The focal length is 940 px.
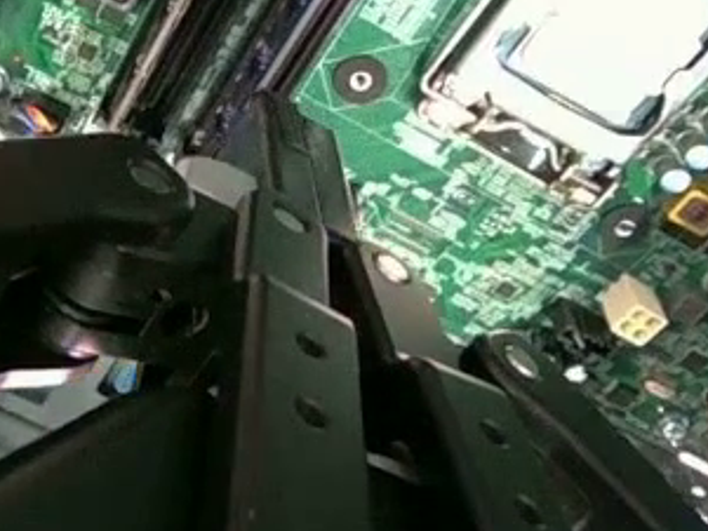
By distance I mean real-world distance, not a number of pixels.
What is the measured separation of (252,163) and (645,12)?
0.096 metres

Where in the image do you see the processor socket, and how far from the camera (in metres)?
(612,12), 0.198 metres

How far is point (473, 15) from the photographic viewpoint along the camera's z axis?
19.7 cm

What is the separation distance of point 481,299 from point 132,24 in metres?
0.113

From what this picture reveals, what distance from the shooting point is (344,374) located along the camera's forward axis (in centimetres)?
9.5

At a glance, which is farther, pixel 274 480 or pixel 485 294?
pixel 485 294

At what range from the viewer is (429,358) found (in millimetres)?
109

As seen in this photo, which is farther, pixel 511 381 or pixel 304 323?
pixel 511 381

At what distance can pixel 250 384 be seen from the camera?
0.278 feet

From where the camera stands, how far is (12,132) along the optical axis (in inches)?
8.29

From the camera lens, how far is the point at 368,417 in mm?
112

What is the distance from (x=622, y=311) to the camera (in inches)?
9.41

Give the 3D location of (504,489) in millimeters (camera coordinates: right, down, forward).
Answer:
(14, 21, 92)

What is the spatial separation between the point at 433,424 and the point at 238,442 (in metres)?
0.028

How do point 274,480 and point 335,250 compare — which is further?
point 335,250

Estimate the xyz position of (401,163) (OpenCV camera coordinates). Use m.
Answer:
(0.011, -0.024, 0.224)

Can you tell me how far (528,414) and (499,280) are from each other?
0.414 feet

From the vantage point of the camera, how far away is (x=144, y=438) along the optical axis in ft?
0.268
